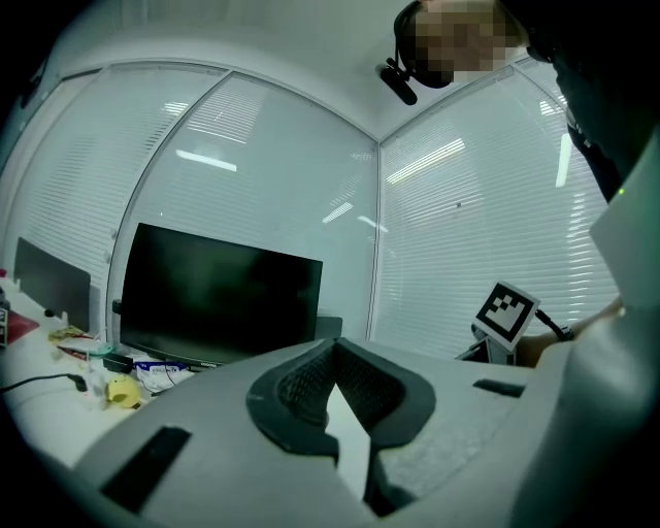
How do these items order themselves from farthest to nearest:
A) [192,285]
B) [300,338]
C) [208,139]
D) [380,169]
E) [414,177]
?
[380,169] > [414,177] > [208,139] > [300,338] > [192,285]

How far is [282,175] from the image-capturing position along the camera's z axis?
0.688m

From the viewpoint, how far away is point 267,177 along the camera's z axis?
65.0cm

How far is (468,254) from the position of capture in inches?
20.32

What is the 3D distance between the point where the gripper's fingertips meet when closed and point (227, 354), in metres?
0.434

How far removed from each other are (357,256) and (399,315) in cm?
39.3

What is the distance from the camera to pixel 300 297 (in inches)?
18.76

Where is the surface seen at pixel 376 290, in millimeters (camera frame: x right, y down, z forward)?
(272, 157, 903)

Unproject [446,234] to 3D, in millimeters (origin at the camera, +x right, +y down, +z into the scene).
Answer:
(524, -135, 614)

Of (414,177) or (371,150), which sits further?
(371,150)

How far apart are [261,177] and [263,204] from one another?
139mm

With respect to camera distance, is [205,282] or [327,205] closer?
[205,282]

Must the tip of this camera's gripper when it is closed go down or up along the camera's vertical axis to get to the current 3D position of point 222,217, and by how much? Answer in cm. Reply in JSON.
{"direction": "up", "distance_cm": 24.4}

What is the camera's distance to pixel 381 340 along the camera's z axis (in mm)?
802

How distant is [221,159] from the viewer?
0.539 meters

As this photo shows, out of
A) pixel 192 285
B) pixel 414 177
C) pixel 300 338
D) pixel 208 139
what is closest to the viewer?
pixel 192 285

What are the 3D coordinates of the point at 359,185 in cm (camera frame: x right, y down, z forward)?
(18.4, -52.1, 95.3)

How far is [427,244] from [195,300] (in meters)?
0.928

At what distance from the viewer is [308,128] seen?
793 millimetres

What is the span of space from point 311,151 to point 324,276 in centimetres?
72.9

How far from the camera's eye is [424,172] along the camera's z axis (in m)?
0.745

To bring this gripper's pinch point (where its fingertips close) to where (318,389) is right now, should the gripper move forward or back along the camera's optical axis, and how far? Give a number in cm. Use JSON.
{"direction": "back", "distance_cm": 2.8}

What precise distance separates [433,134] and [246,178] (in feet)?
3.603

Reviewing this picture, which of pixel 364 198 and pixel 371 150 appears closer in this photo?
pixel 364 198

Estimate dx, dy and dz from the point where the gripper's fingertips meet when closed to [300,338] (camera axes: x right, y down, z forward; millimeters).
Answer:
(-104, 181, 346)

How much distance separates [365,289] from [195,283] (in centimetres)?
79.2

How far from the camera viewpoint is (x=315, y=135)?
81.3cm
